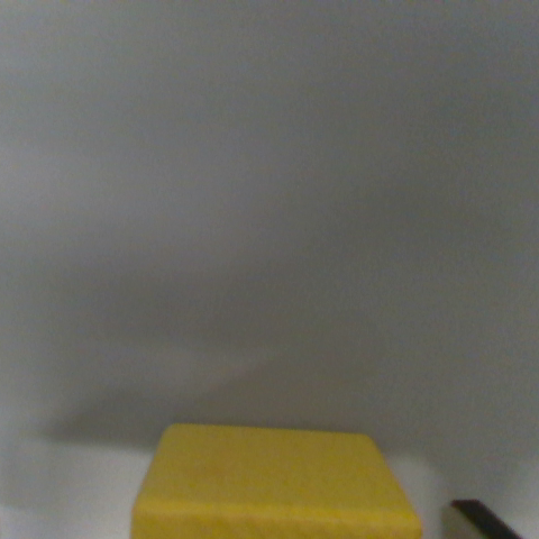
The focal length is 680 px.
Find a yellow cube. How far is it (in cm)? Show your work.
Pixel: (218, 482)
Edge pixels: (144, 481), (395, 481)
Apparent size = 395 - 144 = 251 px
Real size ≈ 4.3 cm
Depth = focal length * real size / apparent size = 680 * 4.3 / 251 = 11.6 cm
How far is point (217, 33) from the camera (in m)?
0.141
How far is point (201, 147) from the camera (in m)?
0.143
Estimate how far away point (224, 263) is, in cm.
14.4
